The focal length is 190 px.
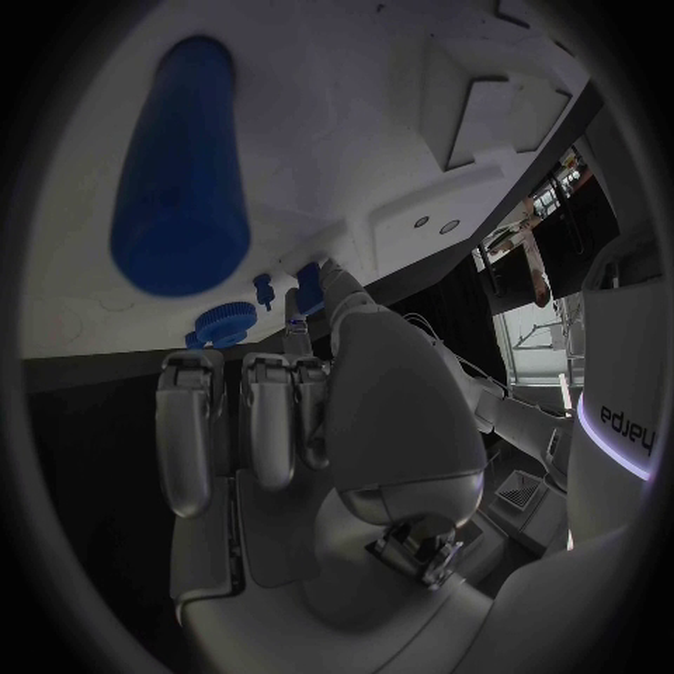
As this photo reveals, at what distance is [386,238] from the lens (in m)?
0.139

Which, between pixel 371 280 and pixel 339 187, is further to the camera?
pixel 371 280

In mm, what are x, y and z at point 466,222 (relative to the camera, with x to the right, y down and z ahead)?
(146, -100, 159)

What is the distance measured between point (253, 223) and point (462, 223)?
200 millimetres

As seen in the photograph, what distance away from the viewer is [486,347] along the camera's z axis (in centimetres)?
116.9

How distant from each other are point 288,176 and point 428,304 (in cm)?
150.9

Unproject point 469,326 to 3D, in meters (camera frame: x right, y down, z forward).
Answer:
(1.073, -0.066, 1.242)

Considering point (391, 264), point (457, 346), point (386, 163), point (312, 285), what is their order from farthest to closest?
point (457, 346) → point (391, 264) → point (312, 285) → point (386, 163)

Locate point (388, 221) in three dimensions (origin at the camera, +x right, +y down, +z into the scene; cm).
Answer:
(3.8, -6.4, 11.7)

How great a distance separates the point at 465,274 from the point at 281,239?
1665 millimetres

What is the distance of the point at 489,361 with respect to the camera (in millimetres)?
1146

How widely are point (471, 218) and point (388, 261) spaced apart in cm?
10.3

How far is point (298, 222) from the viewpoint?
0.097m

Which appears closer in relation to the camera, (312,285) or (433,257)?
(312,285)

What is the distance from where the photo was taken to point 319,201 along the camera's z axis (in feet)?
0.290

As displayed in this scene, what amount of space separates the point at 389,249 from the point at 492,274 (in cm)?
166.7

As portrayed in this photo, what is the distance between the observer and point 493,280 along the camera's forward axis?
3.889 feet

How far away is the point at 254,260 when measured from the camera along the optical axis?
0.365 ft

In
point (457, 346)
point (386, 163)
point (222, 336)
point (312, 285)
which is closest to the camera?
point (386, 163)

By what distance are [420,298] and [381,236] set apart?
1.386 m

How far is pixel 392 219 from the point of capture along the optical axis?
0.117 m

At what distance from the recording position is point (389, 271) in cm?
24.2

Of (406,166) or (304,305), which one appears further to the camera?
(304,305)
